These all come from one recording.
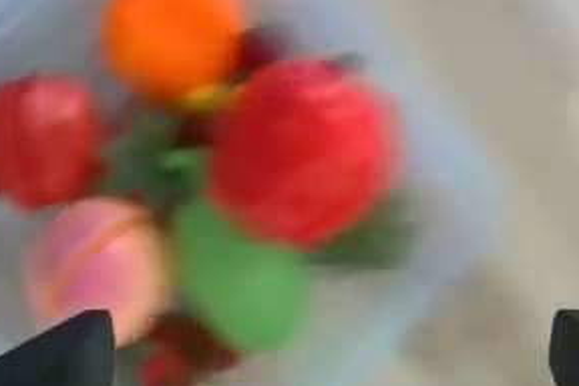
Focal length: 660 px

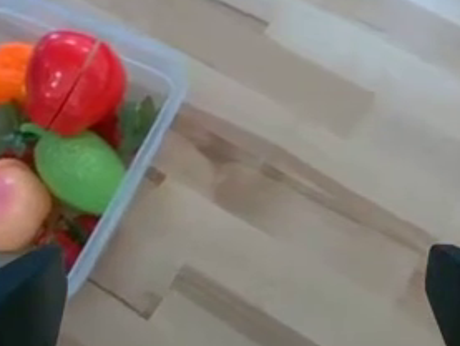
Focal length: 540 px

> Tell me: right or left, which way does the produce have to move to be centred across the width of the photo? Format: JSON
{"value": "right"}
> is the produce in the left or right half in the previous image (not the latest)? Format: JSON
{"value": "left"}
